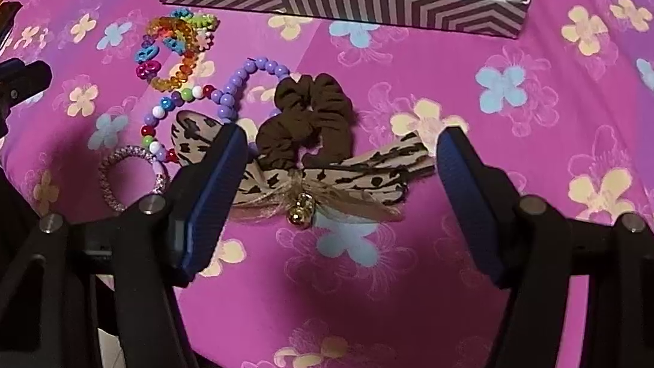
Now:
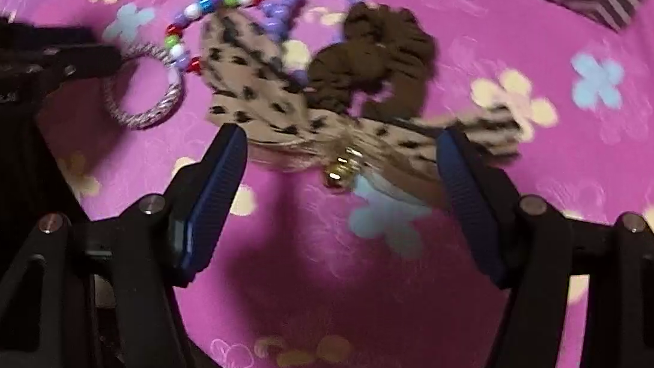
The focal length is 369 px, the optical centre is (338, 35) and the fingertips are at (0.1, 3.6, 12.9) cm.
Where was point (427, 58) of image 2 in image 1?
[345, 112]
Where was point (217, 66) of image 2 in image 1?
[188, 156]
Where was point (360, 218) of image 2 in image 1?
[325, 243]
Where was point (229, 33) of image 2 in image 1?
[190, 131]
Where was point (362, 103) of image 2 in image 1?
[303, 157]
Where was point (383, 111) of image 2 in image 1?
[318, 161]
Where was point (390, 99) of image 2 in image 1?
[322, 150]
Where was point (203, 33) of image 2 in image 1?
[171, 131]
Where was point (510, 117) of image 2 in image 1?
[418, 141]
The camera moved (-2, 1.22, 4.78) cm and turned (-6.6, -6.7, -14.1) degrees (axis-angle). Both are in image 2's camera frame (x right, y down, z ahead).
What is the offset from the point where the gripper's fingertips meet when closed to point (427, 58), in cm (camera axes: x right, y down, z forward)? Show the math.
In image 1: (345, 112)
Lens distortion: small
With the camera's turn undone = (345, 112) rotated by (6.6, 6.7, 14.1) degrees = (374, 74)
Parallax in x = 374 − 427 = -53 px
Pixels from centre = 374 − 338 = 36 px
Depth = (focal length × move right − pixels from centre × move ahead) / parallax = (369 × (-2) − 36 × 4.78) / (-53) = (-738 − 172.08) / (-53) = -910.08 / (-53) = 17.2 cm
Right of the camera ≈ 4.3 cm
Down from the camera ≈ 1.1 cm
Offset = (right, down, depth) − fingertips = (4.3, 1.1, 17.2) − (0.1, 3.6, 12.9) = (4.2, -2.5, 4.3) cm
Between the fingers? no
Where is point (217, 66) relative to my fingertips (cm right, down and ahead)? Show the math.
In image 1: (188, 156)
Lens distortion: too large to triangulate
Depth by eye ≈ 14.4 cm
Right of the camera ≈ -4.9 cm
Down from the camera ≈ 1.2 cm
Offset = (right, down, depth) − fingertips = (-4.9, 1.2, 14.4) − (0.1, 3.6, 12.9) = (-5.0, -2.4, 1.5) cm
Between the fingers? no
